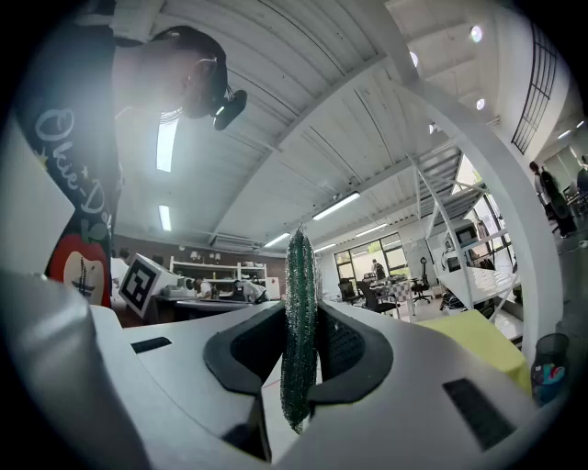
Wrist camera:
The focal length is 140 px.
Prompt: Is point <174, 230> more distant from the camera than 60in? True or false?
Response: True.

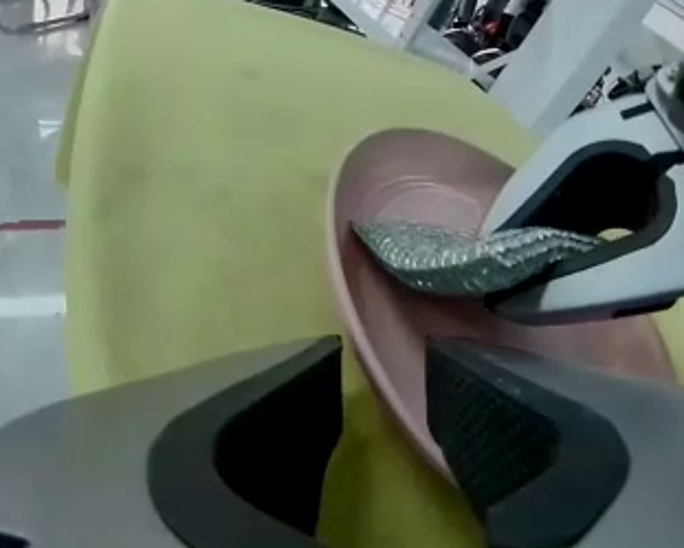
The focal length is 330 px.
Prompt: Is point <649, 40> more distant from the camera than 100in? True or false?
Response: True.

